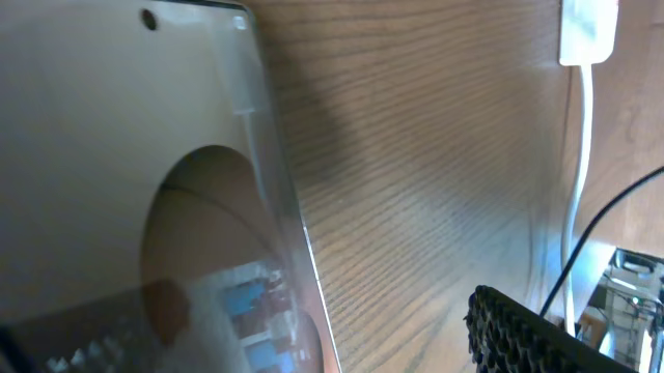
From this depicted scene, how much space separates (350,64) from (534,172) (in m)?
0.223

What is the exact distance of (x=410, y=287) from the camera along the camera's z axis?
0.579 feet

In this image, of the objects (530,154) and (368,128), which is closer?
(368,128)

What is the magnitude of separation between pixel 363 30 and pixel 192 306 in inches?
4.37

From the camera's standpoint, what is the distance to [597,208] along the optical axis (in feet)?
1.517

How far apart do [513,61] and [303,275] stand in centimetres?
19.4

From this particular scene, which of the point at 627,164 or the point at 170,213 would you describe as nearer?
the point at 170,213

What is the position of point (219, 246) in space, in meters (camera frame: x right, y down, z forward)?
(-0.034, 0.018, 0.100)

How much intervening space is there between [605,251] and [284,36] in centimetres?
70.0

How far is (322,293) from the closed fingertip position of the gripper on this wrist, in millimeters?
40

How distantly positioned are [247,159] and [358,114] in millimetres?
50

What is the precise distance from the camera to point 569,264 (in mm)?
316

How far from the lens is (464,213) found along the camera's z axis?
0.204 metres

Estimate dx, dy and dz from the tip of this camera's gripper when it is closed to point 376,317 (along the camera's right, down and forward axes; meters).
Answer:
(0.021, 0.029, 0.066)

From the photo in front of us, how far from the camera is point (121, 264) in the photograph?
0.274 ft

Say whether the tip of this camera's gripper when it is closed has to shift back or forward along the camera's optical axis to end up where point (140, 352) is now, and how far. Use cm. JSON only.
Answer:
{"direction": "back", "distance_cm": 2.4}

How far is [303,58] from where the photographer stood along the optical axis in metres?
0.111

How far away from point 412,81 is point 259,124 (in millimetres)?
80

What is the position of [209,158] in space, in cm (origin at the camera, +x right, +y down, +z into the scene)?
(-3.5, -0.8, 9.4)

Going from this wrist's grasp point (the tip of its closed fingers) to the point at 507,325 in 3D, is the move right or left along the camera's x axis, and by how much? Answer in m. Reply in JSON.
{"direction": "right", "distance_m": 0.040}

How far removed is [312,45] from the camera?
11.2cm

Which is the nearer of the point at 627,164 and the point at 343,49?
the point at 343,49

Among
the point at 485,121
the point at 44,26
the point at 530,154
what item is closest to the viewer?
the point at 44,26

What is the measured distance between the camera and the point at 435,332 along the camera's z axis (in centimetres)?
20.3

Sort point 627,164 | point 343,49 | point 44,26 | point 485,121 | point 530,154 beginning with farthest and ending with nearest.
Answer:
point 627,164
point 530,154
point 485,121
point 343,49
point 44,26

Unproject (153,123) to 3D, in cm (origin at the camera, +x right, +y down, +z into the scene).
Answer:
(-4.5, -1.6, 8.4)

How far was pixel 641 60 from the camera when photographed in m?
0.512
